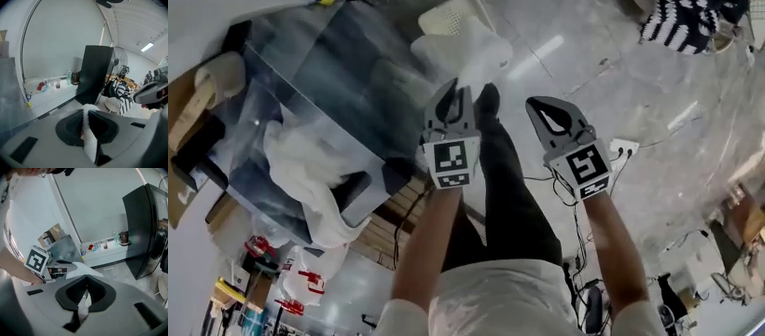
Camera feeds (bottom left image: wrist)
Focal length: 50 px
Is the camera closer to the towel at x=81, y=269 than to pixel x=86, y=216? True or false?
True
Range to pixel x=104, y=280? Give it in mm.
About 76 mm.
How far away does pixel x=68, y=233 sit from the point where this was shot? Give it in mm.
639 mm from the camera.
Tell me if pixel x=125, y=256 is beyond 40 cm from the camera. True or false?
True
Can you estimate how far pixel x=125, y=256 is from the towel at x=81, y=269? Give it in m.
approx 0.963 m
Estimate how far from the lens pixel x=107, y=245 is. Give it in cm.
It's 82.3 cm away.
